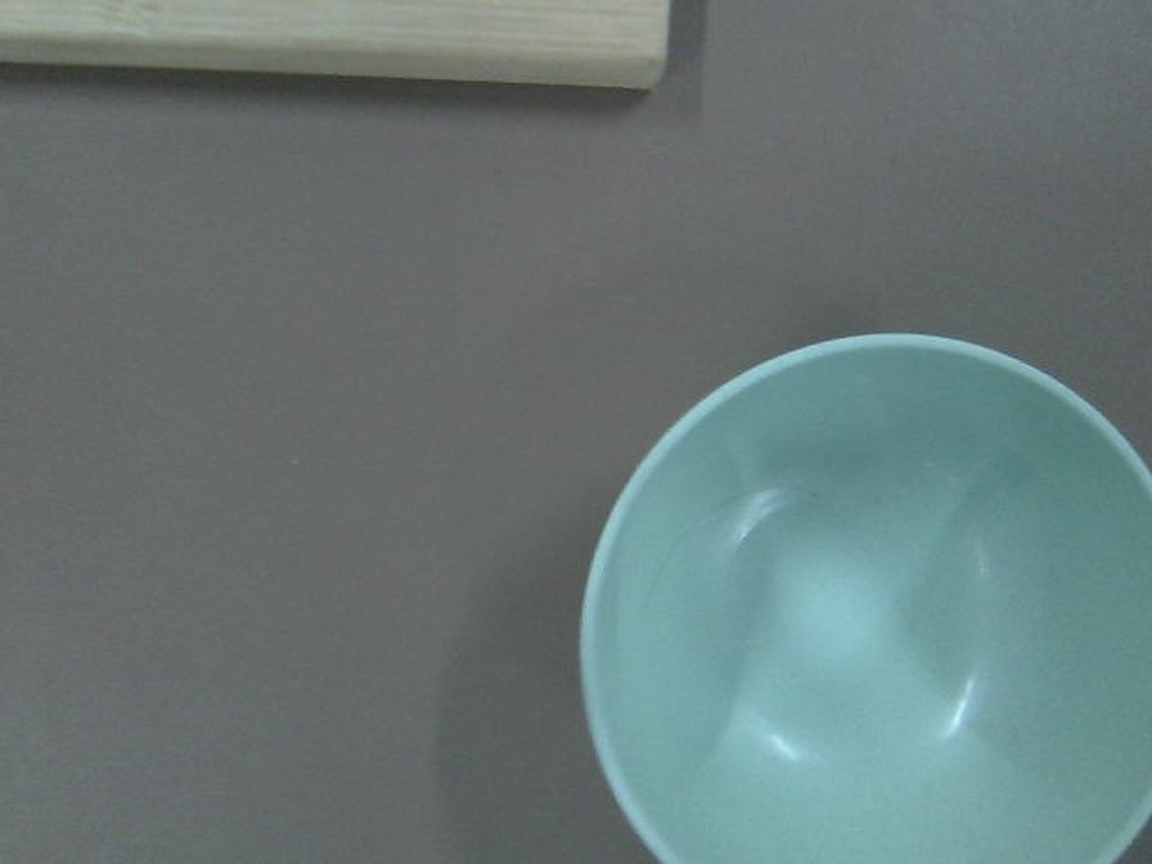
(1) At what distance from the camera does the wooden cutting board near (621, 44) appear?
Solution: Around 0.223 m
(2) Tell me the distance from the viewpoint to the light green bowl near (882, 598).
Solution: Around 0.230 m
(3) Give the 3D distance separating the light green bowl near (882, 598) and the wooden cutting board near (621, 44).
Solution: Around 0.166 m
